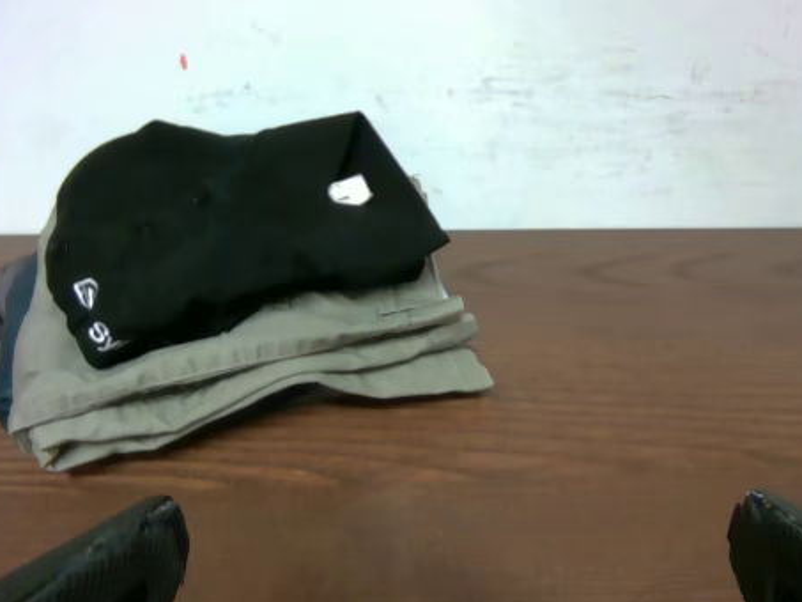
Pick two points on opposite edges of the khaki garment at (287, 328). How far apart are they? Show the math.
True size ≈ 25.1 cm
Edge pixels: (14, 380), (453, 297)
Size in pixels = √((453 - 14)² + (380 - 297)²) = 447 px
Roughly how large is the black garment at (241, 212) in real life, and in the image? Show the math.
True size ≈ 22.7 cm
Edge pixels: (46, 268), (399, 168)
Size in pixels = √((399 - 46)² + (268 - 168)²) = 367 px
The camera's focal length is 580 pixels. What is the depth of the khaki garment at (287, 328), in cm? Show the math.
Depth = focal length · true size / size in pixels = 580 · 25.1 / 447 = 32.6 cm
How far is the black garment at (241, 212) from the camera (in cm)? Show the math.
Depth = focal length · true size / size in pixels = 580 · 22.7 / 367 = 35.9 cm
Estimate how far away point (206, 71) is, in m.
0.523
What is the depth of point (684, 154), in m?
0.586
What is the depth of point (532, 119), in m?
0.560
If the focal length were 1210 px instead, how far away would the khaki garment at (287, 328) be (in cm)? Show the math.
Depth = focal length · true size / size in pixels = 1210 · 25.1 / 447 = 67.9 cm
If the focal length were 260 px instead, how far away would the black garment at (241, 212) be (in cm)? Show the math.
Depth = focal length · true size / size in pixels = 260 · 22.7 / 367 = 16.1 cm
